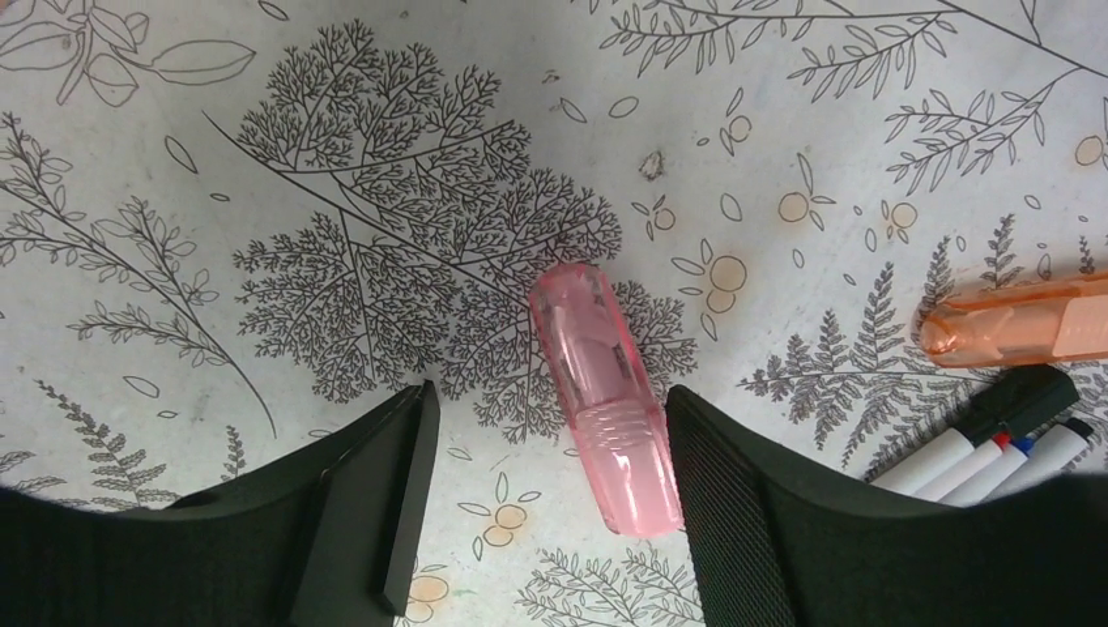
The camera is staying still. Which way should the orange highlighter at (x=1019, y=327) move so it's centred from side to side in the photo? Left
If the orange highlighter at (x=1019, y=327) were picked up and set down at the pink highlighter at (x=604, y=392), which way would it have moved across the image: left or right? Left
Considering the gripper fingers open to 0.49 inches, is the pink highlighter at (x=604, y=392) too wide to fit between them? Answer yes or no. Yes
